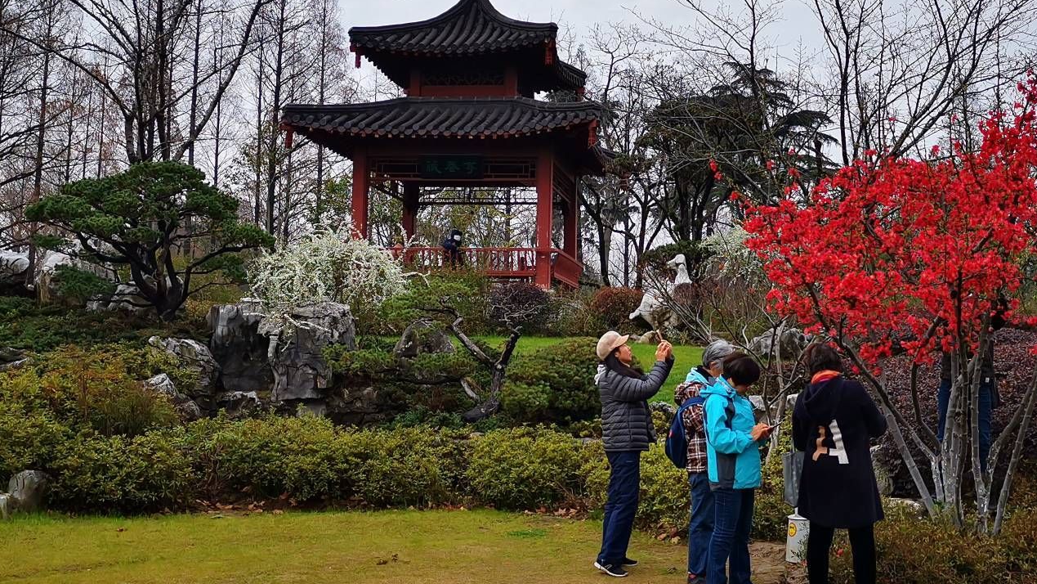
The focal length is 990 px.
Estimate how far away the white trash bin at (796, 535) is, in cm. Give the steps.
Endpoints: (799, 514), (795, 564)
Actual size ≈ 31.3 cm
Apparent size = √((799 − 795)² + (564 − 514)²) = 50 px
Depth = focal length × actual size / apparent size = 990 × 31.3 / 50 = 619.7 cm
